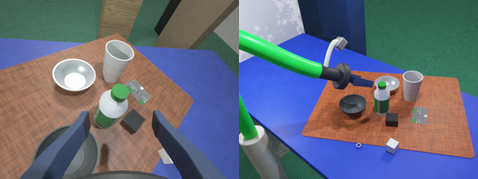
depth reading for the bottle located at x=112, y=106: 21 centimeters
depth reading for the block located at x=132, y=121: 29 centimeters
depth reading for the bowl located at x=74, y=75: 35 centimeters
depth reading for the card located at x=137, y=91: 39 centimeters
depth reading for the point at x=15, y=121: 25 centimeters
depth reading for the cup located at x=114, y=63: 30 centimeters
